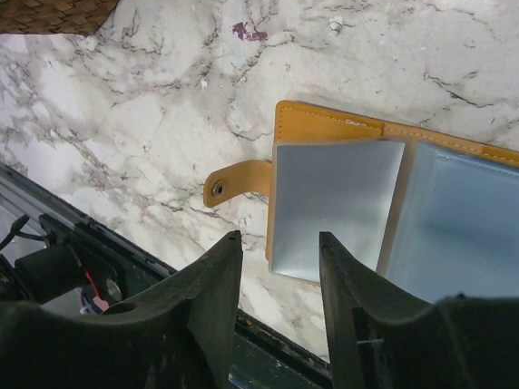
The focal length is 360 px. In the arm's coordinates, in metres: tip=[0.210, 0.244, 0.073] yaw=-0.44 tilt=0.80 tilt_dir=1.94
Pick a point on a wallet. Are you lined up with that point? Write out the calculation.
Wallet: pixel (450, 216)
Spot straight below the gripper: (325, 211)
Gap right in the picture ≈ 0.055 m
Gap up in the picture ≈ 0.006 m
Picture right, in the arm's axes = (cos(yaw), sin(yaw)) = (cos(-0.44), sin(-0.44)) = (0.905, -0.426)
Picture up, in the arm's axes = (-sin(yaw), cos(yaw)) = (0.426, 0.905)
Move = gap right · picture right + gap up · picture up = 0.055 · (0.905, -0.426) + 0.006 · (0.426, 0.905) = (0.052, -0.018) m
Target = tip + move = (0.210, 0.244) + (0.052, -0.018) = (0.262, 0.226) m
Distance to move = √(0.052² + (-0.018)²) = 0.055 m
Lined up (within 0.02 m)? 0.055 ≥ 0.02, so no
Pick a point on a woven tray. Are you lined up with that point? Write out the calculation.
Woven tray: pixel (39, 3)
Spot straight below the gripper: (325, 211)
Gap right in the picture ≈ -0.190 m
Gap up in the picture ≈ 0.110 m
Picture right, in the arm's axes = (cos(yaw), sin(yaw)) = (cos(-0.44), sin(-0.44)) = (0.905, -0.426)
Picture up, in the arm's axes = (-sin(yaw), cos(yaw)) = (0.426, 0.905)
Move = gap right · picture right + gap up · picture up = -0.190 · (0.905, -0.426) + 0.110 · (0.426, 0.905) = (-0.125, 0.180) m
Target = tip + move = (0.210, 0.244) + (-0.125, 0.180) = (0.085, 0.424) m
Distance to move = √((-0.125)² + 0.180²) = 0.219 m
Lined up (within 0.02 m)? 0.219 ≥ 0.02, so no
